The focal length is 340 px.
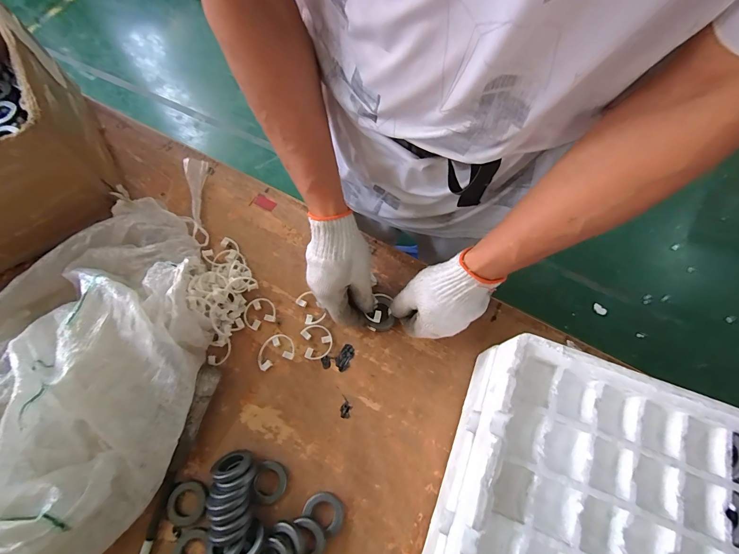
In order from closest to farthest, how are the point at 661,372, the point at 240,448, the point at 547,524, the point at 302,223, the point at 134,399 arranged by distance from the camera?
the point at 547,524 < the point at 134,399 < the point at 240,448 < the point at 302,223 < the point at 661,372

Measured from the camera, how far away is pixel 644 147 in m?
0.246

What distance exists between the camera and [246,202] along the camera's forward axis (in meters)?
0.548

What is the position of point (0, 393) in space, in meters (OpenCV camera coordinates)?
(-0.408, 0.129, 0.377)

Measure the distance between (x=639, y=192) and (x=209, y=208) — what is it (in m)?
0.537

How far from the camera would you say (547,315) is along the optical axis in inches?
50.06

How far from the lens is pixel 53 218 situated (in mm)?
465

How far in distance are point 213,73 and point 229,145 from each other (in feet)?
1.587

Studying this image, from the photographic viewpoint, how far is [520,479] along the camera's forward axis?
337 mm

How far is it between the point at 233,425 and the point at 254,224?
289 mm

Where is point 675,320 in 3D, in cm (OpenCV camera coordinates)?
(114.2, 16.3, 126.5)

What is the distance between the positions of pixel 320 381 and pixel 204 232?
285 millimetres

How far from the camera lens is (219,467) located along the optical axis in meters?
0.391

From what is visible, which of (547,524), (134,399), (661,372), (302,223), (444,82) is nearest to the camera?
(444,82)

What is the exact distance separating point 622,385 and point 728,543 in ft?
0.469

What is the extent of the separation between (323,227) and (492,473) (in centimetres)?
29.2

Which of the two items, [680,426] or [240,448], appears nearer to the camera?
[680,426]

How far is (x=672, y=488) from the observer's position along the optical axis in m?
0.314

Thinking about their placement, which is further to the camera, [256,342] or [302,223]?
[302,223]

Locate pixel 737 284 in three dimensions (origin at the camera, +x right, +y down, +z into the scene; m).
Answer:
(1.475, 0.029, 1.361)

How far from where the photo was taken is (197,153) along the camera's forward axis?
577mm

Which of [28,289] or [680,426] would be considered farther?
[28,289]

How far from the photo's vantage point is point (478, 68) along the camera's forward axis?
0.228 m
